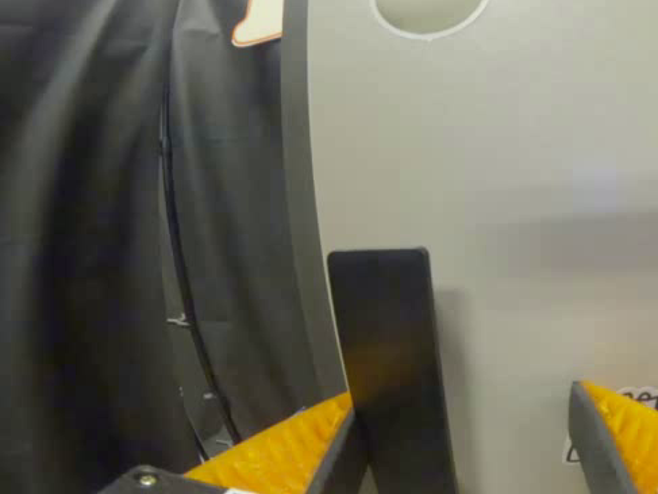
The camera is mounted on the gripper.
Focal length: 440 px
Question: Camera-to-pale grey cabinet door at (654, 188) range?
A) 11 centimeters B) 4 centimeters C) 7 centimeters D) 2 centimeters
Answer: A

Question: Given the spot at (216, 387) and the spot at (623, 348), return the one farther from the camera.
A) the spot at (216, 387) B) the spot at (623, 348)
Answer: A

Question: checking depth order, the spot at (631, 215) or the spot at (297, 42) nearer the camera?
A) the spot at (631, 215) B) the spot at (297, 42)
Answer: A

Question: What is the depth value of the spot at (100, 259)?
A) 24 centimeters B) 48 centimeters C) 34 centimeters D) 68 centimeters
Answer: D

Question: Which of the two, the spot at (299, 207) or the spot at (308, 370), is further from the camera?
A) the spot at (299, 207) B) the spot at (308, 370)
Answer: B

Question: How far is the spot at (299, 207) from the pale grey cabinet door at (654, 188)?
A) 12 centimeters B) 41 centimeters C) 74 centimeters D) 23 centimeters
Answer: A

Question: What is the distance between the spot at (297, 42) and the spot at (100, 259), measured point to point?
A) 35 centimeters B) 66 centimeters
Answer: B

